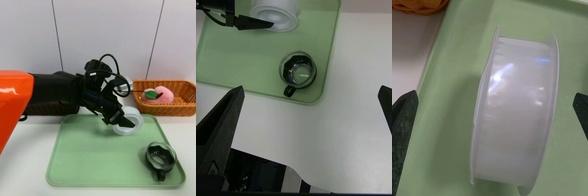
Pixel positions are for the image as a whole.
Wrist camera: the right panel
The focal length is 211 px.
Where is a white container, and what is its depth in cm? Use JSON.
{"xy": [515, 116], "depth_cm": 9.8}
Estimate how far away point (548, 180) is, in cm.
18.6
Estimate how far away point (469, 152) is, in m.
0.193
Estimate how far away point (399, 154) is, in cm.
9.3
